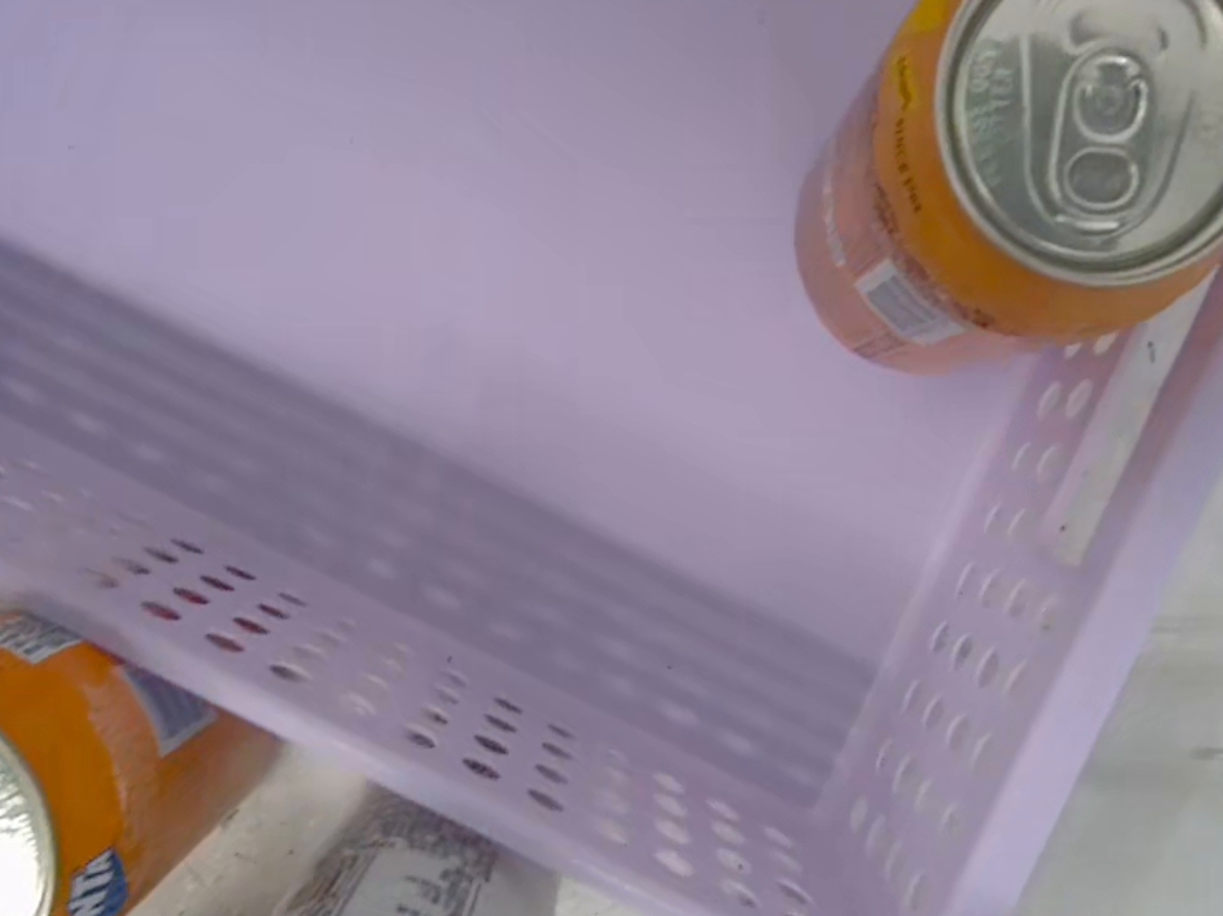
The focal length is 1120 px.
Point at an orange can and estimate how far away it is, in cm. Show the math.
Pixel: (1046, 166)
Edges: (886, 51), (1219, 257)
Apparent span = √((1219 - 886)² + (257 - 51)²) = 392 px
Actual span ≈ 6.1 cm
Depth = focal length × actual span / apparent span = 1120 × 6.1 / 392 = 17.4 cm
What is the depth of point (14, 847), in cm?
19.0
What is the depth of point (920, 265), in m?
0.190
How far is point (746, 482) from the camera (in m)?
0.290
